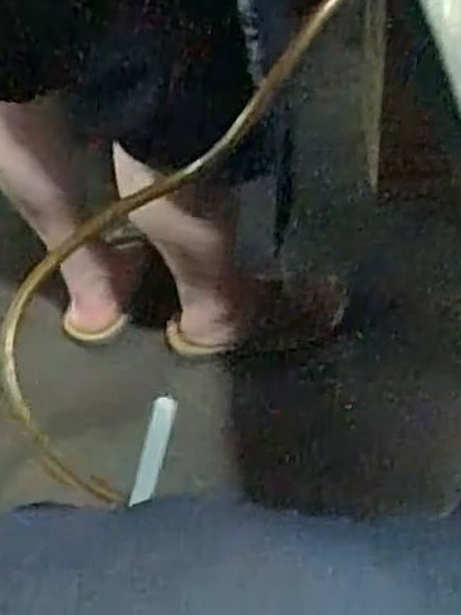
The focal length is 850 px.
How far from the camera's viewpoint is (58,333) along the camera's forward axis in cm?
123.3

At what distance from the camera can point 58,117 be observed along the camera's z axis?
2.865 feet

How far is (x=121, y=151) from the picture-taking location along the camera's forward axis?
0.86 meters

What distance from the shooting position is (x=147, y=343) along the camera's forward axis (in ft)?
4.01

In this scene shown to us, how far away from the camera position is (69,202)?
0.97 metres

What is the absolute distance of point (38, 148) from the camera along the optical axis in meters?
0.92

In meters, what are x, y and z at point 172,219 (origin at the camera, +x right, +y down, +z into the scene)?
(-0.059, -0.091, 0.908)

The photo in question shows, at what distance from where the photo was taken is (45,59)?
809 mm

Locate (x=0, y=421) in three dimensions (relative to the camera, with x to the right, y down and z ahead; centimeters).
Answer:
(-32.6, 16.4, 125.2)

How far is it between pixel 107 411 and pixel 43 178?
44.1cm

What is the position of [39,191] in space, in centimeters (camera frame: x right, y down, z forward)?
(-20.7, -12.6, 97.1)

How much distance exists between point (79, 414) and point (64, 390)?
4.4cm

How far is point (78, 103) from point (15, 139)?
112 millimetres

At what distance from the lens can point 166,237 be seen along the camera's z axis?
3.074 ft

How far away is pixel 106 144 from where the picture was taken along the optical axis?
0.89 metres
